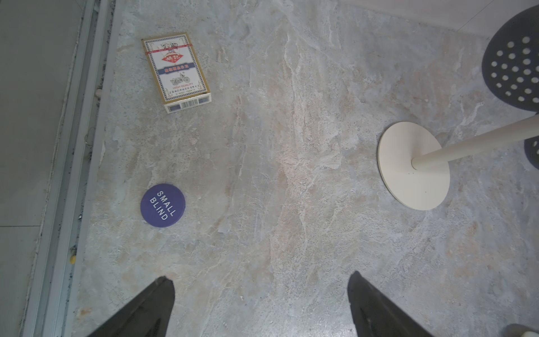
The purple disc is located 6.6 inches from the end effector's fingertips.
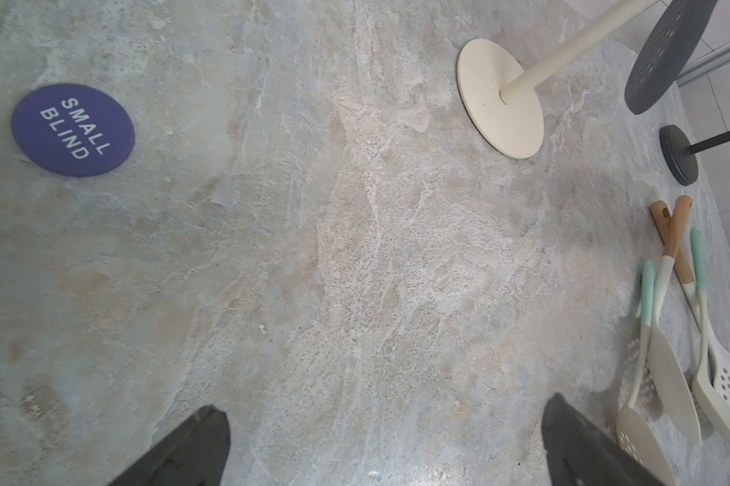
The purple disc is located 8.0 inches from the end effector's fingertips.
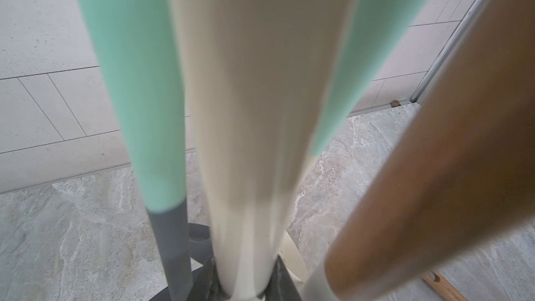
The brown handle seen at (440, 285) is located 14.6 inches from the end effector's fingertips.
